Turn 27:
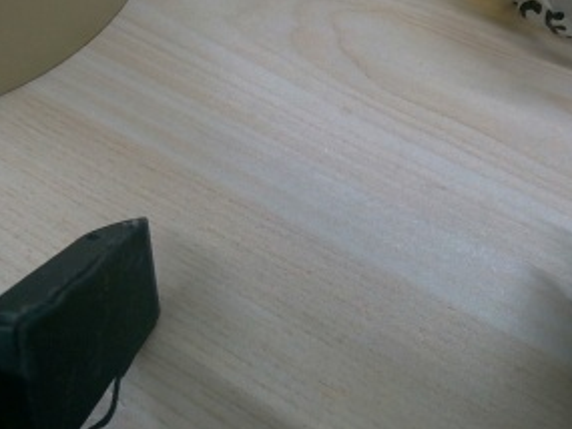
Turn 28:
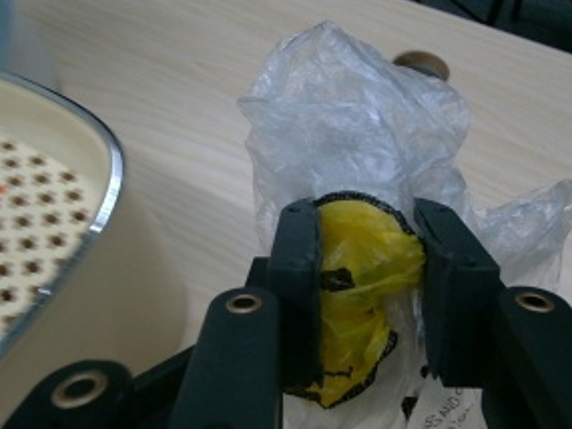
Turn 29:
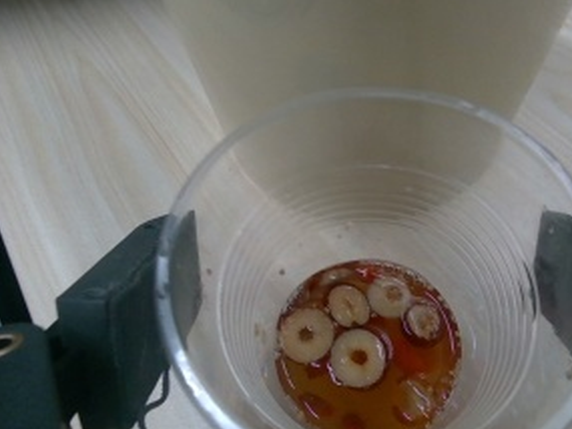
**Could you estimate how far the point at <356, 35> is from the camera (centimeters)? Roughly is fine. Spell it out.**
eleven centimetres

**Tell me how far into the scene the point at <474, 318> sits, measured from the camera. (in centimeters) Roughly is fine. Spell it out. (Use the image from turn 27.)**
nine centimetres

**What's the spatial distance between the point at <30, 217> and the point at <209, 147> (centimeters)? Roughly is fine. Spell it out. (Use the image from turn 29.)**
eight centimetres

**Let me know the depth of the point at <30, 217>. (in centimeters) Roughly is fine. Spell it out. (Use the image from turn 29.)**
twenty centimetres

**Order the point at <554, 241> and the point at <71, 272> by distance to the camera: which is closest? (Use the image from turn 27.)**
the point at <71, 272>

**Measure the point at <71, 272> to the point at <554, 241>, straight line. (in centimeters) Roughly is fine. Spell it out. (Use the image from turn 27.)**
ten centimetres

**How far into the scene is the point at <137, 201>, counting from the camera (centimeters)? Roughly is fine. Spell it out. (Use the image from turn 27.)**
eleven centimetres

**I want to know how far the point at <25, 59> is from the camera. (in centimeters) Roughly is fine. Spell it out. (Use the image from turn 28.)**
thirty-two centimetres

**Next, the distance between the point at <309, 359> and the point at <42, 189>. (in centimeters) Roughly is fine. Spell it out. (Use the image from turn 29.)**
seventeen centimetres

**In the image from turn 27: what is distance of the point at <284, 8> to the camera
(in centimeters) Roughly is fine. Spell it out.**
fourteen centimetres

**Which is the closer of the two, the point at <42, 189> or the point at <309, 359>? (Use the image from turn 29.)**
the point at <309, 359>

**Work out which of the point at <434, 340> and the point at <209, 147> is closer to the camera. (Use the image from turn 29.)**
the point at <434, 340>

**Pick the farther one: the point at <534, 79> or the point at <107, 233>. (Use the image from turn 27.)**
the point at <534, 79>

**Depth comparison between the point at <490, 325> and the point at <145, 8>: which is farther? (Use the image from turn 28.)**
the point at <145, 8>

